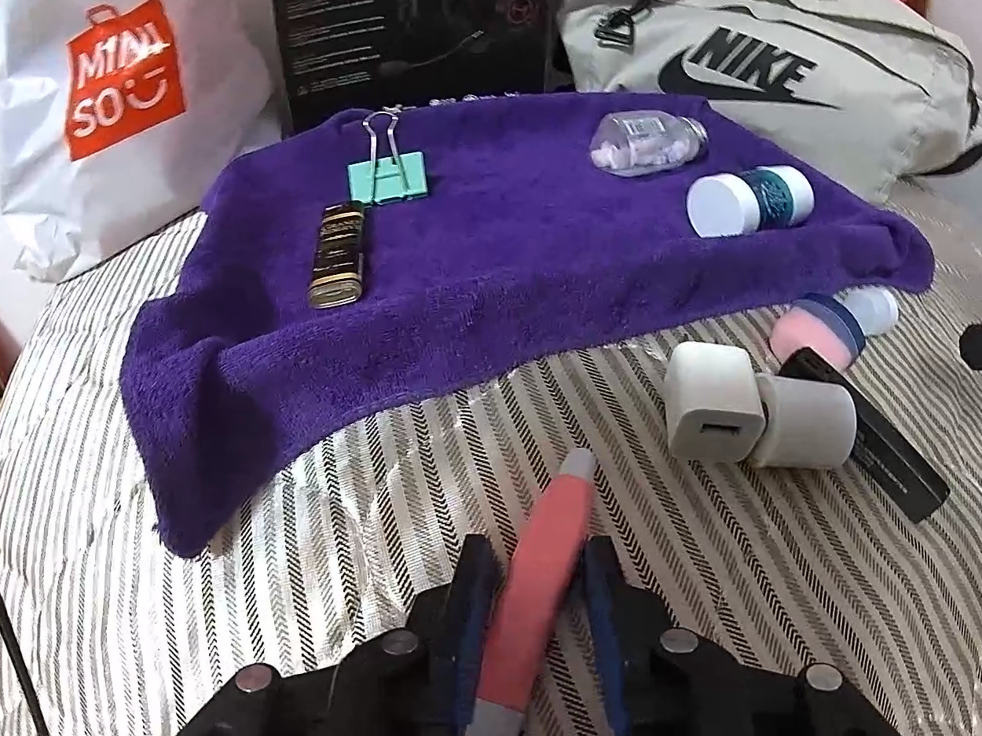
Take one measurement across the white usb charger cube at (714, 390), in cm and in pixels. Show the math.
Real size: about 3.7 cm
Endpoints: (714, 344), (714, 463)
Size in the image = 463 - 344 = 119 px
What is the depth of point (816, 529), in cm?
13.3
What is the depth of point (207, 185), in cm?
24.4
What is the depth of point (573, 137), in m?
0.28
